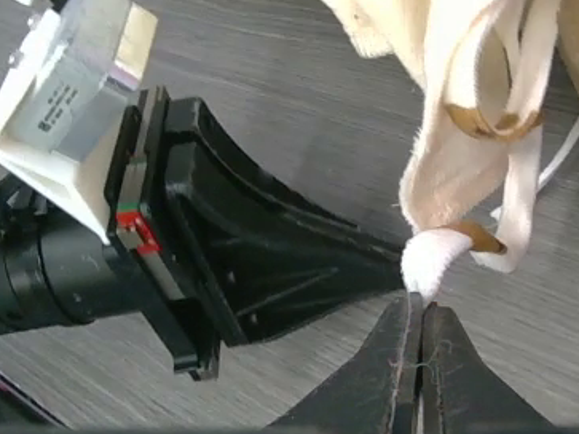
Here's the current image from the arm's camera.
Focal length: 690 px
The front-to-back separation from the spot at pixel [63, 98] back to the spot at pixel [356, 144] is 0.160 m.
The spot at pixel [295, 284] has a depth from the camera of 0.302 m.
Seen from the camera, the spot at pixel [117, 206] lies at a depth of 0.244 m.
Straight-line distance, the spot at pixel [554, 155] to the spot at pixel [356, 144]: 0.109 m.
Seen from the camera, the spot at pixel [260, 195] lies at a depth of 0.284 m.
